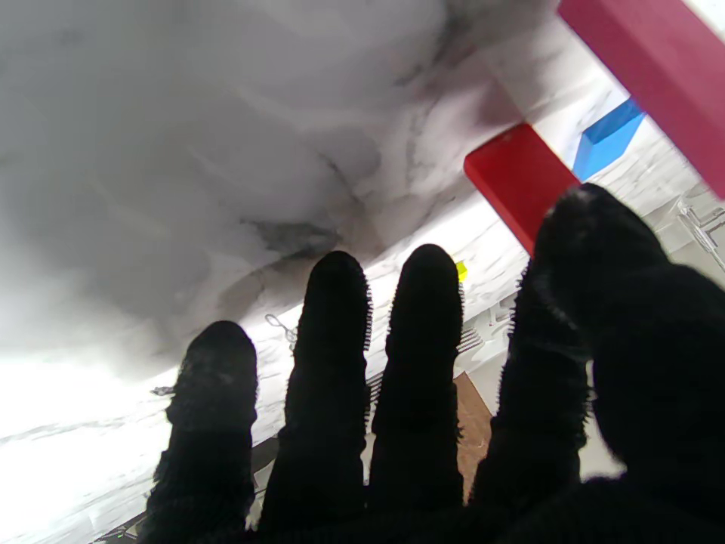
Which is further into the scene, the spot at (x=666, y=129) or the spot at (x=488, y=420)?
Measured from the camera, the farther of the spot at (x=666, y=129) and the spot at (x=488, y=420) is the spot at (x=488, y=420).
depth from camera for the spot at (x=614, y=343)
The spot at (x=614, y=343) is at a depth of 2.3 inches.
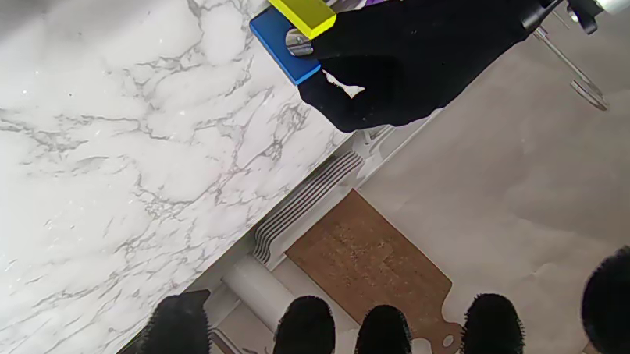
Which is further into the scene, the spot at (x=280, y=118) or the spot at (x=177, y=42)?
Measured from the camera, the farther of the spot at (x=280, y=118) and the spot at (x=177, y=42) is the spot at (x=280, y=118).
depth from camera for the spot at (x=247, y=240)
The spot at (x=247, y=240) is at a depth of 28.2 inches.
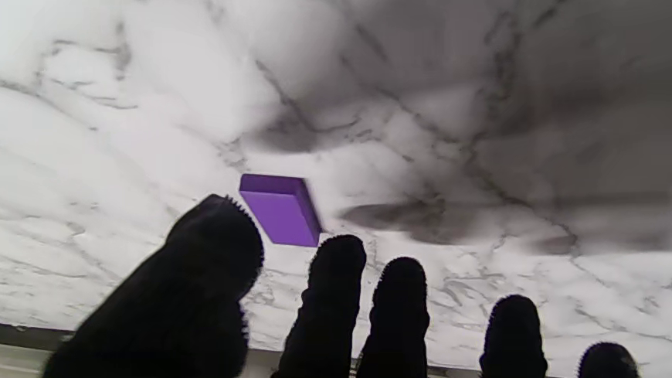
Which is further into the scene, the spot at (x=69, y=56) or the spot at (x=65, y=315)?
Measured from the camera, the farther of the spot at (x=69, y=56) and the spot at (x=65, y=315) is the spot at (x=65, y=315).
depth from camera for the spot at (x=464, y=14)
The spot at (x=464, y=14) is at a depth of 3.1 inches.
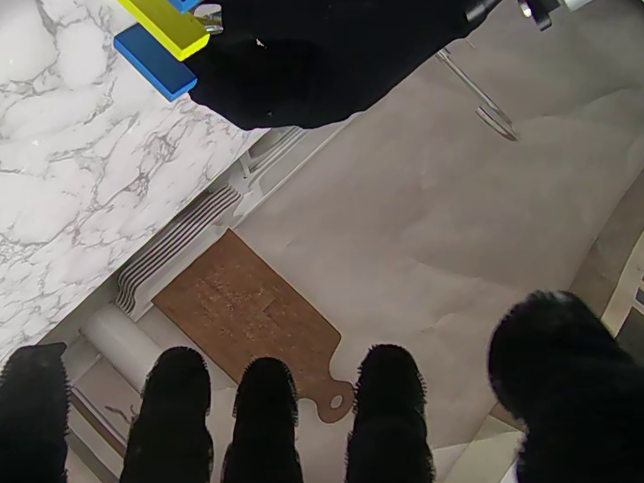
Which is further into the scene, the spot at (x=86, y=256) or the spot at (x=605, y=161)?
Measured from the camera, the farther of the spot at (x=86, y=256) and the spot at (x=605, y=161) is the spot at (x=605, y=161).
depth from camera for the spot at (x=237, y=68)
The spot at (x=237, y=68) is at a depth of 10.7 inches.
